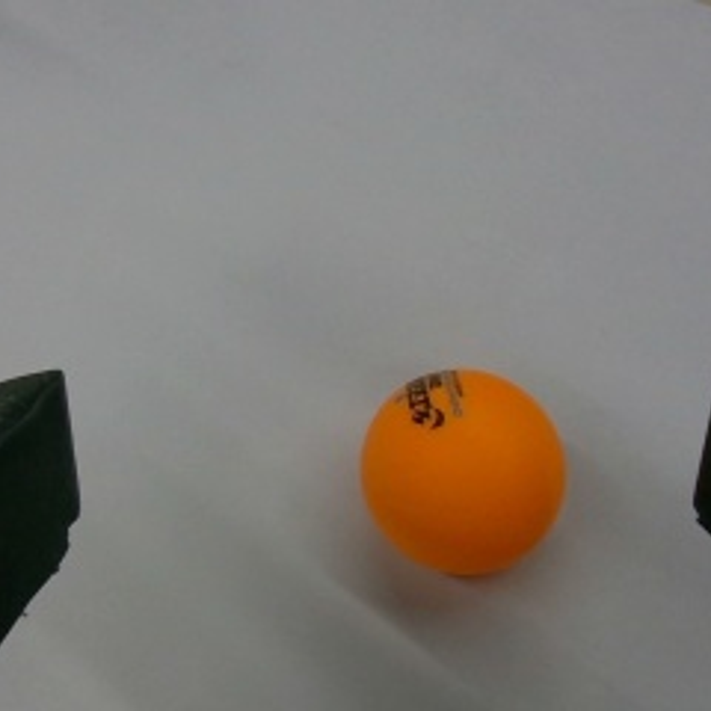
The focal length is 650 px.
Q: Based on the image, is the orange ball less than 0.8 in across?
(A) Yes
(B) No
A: B
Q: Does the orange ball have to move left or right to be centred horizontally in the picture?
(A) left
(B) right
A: A
